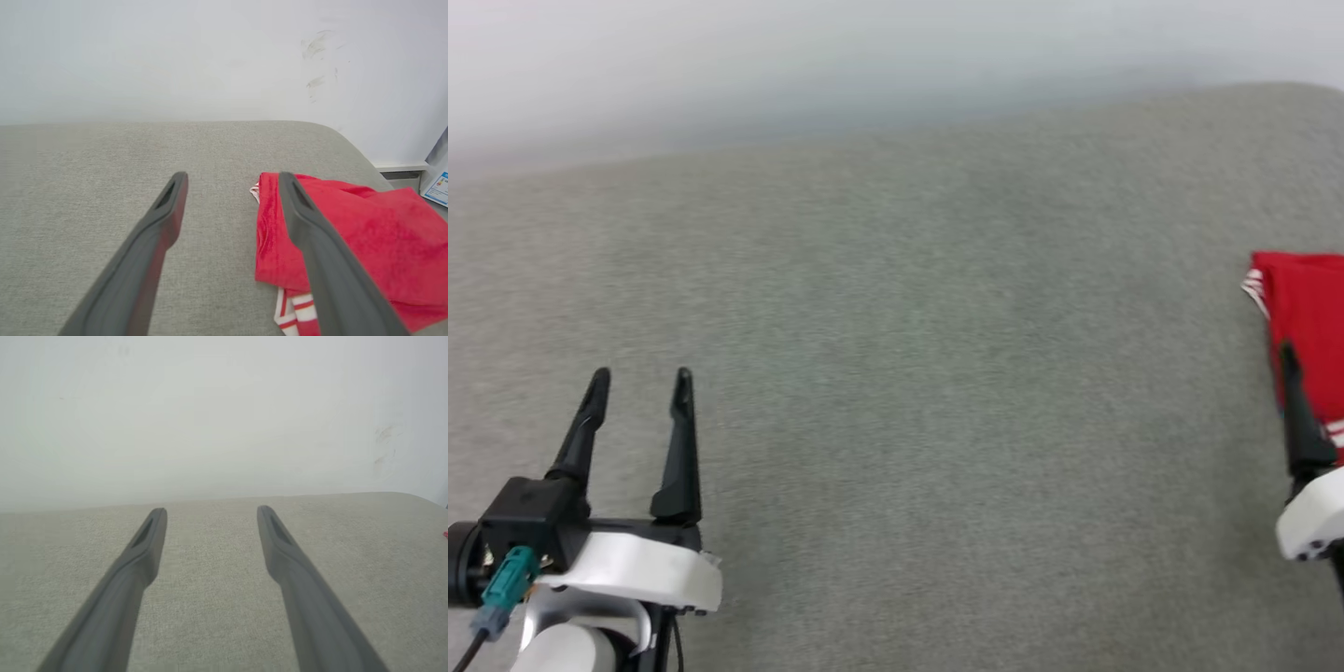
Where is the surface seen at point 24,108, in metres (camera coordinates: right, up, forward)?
(-0.504, 0.152, 0.566)

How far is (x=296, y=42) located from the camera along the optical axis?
52.4 cm

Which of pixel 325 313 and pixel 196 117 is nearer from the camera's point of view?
pixel 325 313

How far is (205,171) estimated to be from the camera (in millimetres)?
306

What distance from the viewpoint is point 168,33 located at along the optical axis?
49.5 cm

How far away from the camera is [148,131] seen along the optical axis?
1.321 ft

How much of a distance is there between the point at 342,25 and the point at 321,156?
365mm

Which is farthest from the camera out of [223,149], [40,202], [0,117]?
[0,117]

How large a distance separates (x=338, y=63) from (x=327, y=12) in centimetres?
12.3

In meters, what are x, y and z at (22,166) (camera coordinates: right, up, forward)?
(-0.273, 0.002, 0.304)

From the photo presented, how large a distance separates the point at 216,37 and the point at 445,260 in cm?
54.0

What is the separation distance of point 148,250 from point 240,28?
0.55 metres

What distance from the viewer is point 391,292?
0.18 m

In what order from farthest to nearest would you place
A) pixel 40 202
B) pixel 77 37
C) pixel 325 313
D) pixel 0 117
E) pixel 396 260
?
pixel 0 117 → pixel 77 37 → pixel 40 202 → pixel 396 260 → pixel 325 313

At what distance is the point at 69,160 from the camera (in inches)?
12.44

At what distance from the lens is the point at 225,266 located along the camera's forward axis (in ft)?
0.69

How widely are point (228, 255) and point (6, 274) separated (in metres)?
0.20

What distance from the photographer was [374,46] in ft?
1.77

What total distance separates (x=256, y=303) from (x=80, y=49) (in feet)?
1.96

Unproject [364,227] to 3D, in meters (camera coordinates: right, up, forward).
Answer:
(0.130, -0.055, 0.206)

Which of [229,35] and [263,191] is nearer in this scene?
[263,191]

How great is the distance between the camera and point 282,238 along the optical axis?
204mm

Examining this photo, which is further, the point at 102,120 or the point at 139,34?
the point at 102,120
